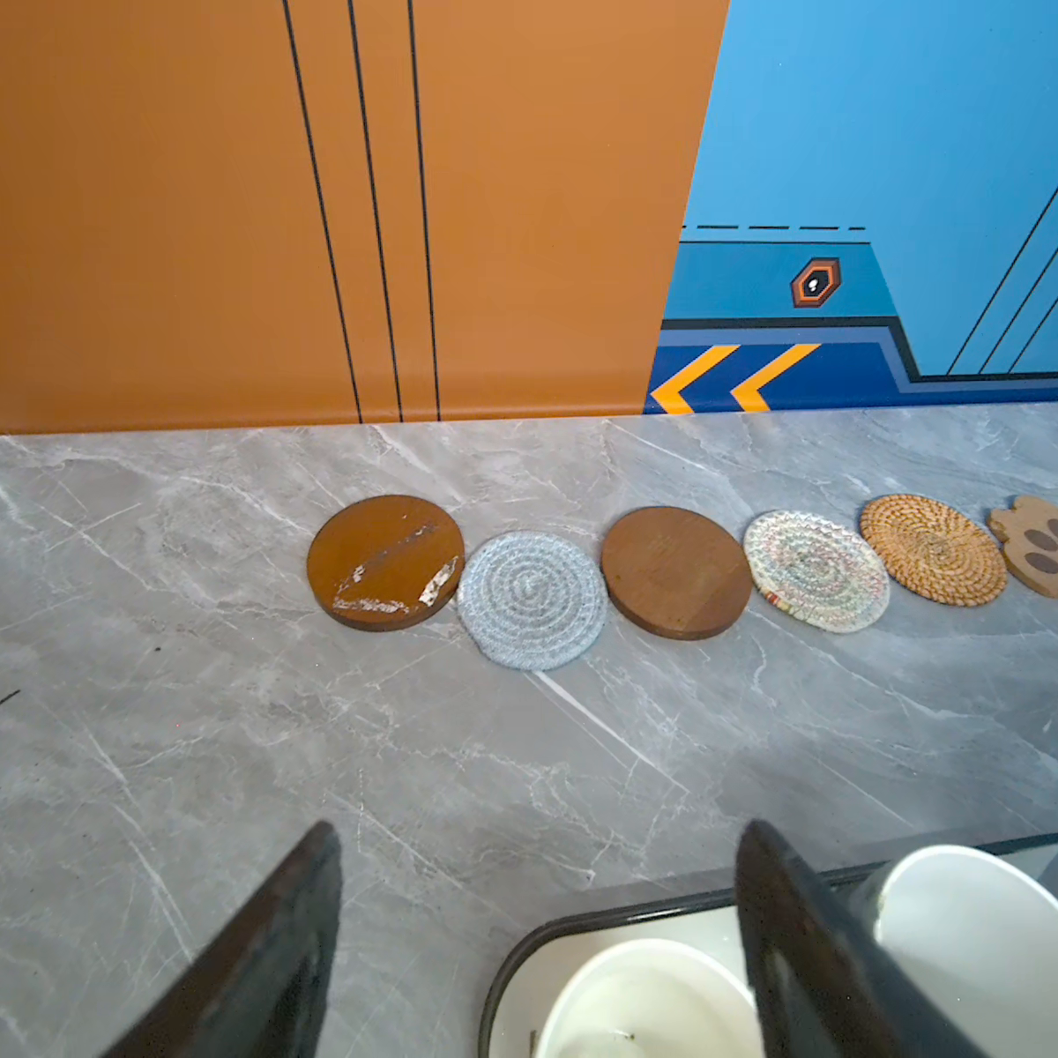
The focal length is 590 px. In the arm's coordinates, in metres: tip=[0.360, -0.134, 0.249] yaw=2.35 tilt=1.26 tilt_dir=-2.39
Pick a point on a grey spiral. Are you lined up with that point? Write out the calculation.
Grey spiral: pixel (532, 600)
Spot straight below the gripper: (490, 1055)
Offset right in the image ~ 0.017 m
Offset up in the image ~ 0.222 m
Image right, in the arm's axes = (cos(yaw), sin(yaw)) = (cos(2.35), sin(2.35)) = (-0.703, 0.711)
Image up, in the arm's axes = (-sin(yaw), cos(yaw)) = (-0.711, -0.703)
Move = offset right * image right + offset up * image up = 0.017 * (-0.703, 0.711) + 0.222 * (-0.711, -0.703) = (-0.170, -0.144) m
Goal = tip + move = (0.360, -0.134) + (-0.170, -0.144) = (0.190, -0.278) m
Distance to move = sqrt((-0.170)**2 + (-0.144)**2) = 0.223 m
Lined up (within 0.02 m)? 0.223 >= 0.02, so no
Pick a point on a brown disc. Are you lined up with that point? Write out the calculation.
Brown disc: pixel (675, 569)
Spot straight below the gripper: (490, 1055)
Offset right in the image ~ 0.120 m
Offset up in the image ~ 0.248 m
Image right, in the arm's axes = (cos(yaw), sin(yaw)) = (cos(2.35), sin(2.35)) = (-0.703, 0.711)
Image up, in the arm's axes = (-sin(yaw), cos(yaw)) = (-0.711, -0.703)
Move = offset right * image right + offset up * image up = 0.120 * (-0.703, 0.711) + 0.248 * (-0.711, -0.703) = (-0.261, -0.089) m
Goal = tip + move = (0.360, -0.134) + (-0.261, -0.089) = (0.099, -0.223) m
Distance to move = sqrt((-0.261)**2 + (-0.089)**2) = 0.276 m
Lined up (within 0.02 m)? 0.276 >= 0.02, so no
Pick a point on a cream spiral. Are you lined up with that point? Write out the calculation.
Cream spiral: pixel (815, 569)
Spot straight below the gripper: (490, 1055)
Offset right in the image ~ 0.228 m
Offset up in the image ~ 0.257 m
Image right, in the arm's axes = (cos(yaw), sin(yaw)) = (cos(2.35), sin(2.35)) = (-0.703, 0.711)
Image up, in the arm's axes = (-sin(yaw), cos(yaw)) = (-0.711, -0.703)
Move = offset right * image right + offset up * image up = 0.228 * (-0.703, 0.711) + 0.257 * (-0.711, -0.703) = (-0.343, -0.019) m
Goal = tip + move = (0.360, -0.134) + (-0.343, -0.019) = (0.017, -0.153) m
Distance to move = sqrt((-0.343)**2 + (-0.019)**2) = 0.344 m
Lined up (within 0.02 m)? 0.344 >= 0.02, so no
